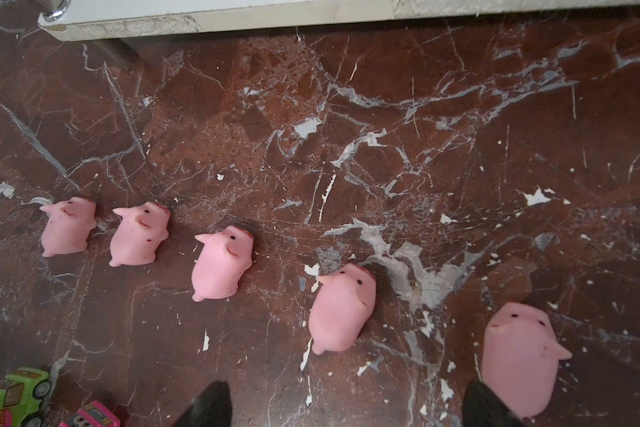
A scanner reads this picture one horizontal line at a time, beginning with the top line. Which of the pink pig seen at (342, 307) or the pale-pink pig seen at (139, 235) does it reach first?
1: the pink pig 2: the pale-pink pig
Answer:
2
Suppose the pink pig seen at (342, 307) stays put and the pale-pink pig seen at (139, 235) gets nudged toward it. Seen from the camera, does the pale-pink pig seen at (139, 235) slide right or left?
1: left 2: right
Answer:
2
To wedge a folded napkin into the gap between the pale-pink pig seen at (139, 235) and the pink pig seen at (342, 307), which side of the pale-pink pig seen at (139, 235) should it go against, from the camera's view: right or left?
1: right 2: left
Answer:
1
